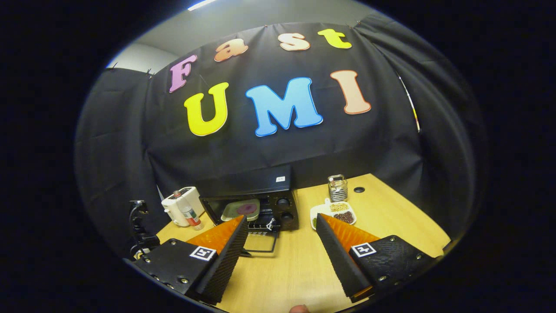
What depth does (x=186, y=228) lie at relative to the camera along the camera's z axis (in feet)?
1.538

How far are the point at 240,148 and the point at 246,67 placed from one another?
20.51 inches

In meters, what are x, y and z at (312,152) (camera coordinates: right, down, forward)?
(0.163, -0.038, 0.671)

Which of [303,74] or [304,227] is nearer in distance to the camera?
[304,227]

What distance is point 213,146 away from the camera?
2.351 ft

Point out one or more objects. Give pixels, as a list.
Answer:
- black stand (140, 234)
- oven (260, 204)

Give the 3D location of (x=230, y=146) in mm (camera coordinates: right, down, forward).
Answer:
(-258, -80, 707)

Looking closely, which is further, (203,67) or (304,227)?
(203,67)

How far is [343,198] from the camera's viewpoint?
0.498m

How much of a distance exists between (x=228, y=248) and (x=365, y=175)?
2.581 feet

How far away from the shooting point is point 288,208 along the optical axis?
0.395 metres

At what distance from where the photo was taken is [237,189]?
1.414ft

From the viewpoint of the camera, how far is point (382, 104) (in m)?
0.562

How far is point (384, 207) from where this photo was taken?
379 mm

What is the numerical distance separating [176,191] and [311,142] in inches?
26.48

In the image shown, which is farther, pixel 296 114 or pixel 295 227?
pixel 296 114

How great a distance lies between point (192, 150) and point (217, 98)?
382 millimetres

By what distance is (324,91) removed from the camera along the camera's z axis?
58.9 cm
